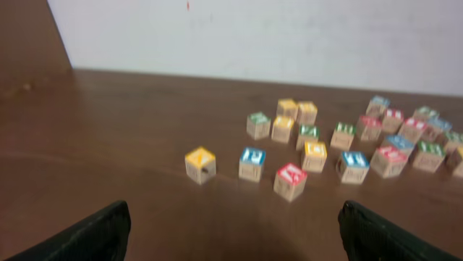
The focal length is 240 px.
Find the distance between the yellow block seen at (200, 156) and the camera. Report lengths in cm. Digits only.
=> 31.2
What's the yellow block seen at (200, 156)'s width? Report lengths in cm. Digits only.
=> 2.9
